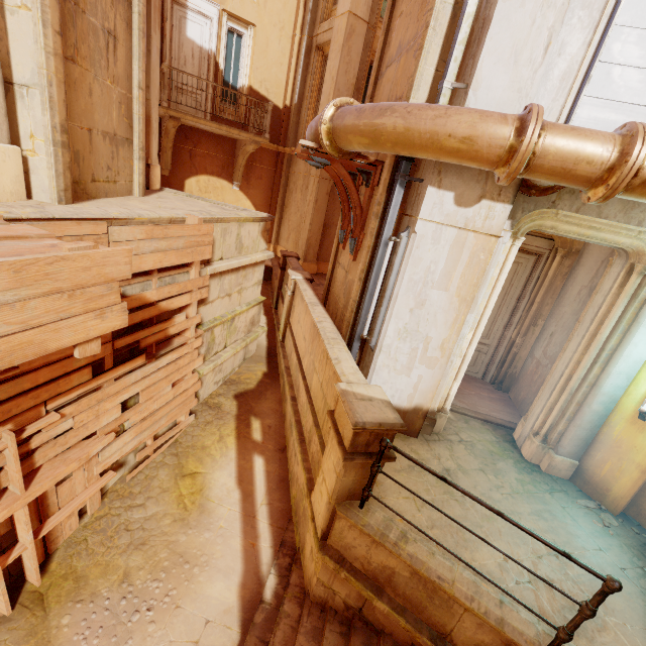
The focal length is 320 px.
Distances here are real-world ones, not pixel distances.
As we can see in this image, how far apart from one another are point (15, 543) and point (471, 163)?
7006 millimetres

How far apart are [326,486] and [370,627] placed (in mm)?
1691

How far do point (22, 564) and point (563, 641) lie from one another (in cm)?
595

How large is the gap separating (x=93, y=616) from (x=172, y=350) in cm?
362

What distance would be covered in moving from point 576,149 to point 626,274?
2149mm

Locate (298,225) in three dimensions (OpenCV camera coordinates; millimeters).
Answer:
(-1052, -4144, 13742)

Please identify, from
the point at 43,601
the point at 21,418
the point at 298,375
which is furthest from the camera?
the point at 298,375

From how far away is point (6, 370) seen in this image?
308cm

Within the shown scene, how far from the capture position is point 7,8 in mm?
3242

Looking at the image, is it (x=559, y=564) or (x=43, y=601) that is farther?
(x=43, y=601)

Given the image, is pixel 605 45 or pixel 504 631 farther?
pixel 605 45

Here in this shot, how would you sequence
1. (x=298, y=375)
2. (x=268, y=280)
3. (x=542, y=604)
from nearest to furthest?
1. (x=542, y=604)
2. (x=298, y=375)
3. (x=268, y=280)

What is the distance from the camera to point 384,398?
12.1 feet

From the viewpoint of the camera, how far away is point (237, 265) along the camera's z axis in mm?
6855

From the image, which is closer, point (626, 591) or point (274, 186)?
point (626, 591)

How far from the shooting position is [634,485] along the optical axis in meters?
4.26

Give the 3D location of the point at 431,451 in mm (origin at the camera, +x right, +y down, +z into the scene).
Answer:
(1626, 1928, 4840)

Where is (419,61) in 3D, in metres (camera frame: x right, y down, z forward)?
(1.14, -3.09, 3.81)

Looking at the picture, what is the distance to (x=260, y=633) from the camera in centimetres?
412

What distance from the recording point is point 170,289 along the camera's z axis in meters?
4.93

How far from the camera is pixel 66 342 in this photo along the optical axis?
209 centimetres

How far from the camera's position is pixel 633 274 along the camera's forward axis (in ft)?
13.3

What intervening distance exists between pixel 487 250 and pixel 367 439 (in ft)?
8.81
